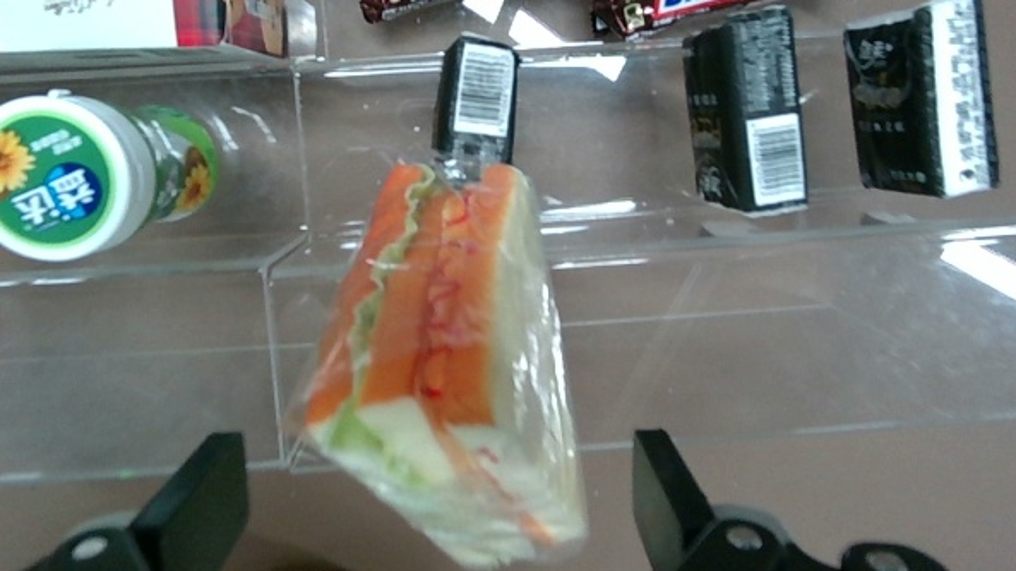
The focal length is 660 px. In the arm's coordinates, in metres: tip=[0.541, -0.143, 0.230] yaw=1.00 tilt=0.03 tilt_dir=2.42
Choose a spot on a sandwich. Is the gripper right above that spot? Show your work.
Sandwich: at (441, 364)
Spot straight below the gripper: (445, 437)
Offset right in the picture ≈ 0.000 m
Offset up in the picture ≈ 0.020 m
Picture right, in the arm's axes = (cos(yaw), sin(yaw)) = (cos(1.00), sin(1.00)) = (0.540, 0.841)
Picture up, in the arm's axes = (-sin(yaw), cos(yaw)) = (-0.841, 0.540)
Move = offset right × picture right + offset up × picture up = 0.000 × (0.540, 0.841) + 0.020 × (-0.841, 0.540) = (-0.017, 0.011) m
Goal = tip + move = (0.541, -0.143) + (-0.017, 0.011) = (0.524, -0.132) m
Length of the move = √((-0.017)² + 0.011²) = 0.02025 m
Lined up (within 0.02 m)? 0.02025 ≥ 0.02, so no
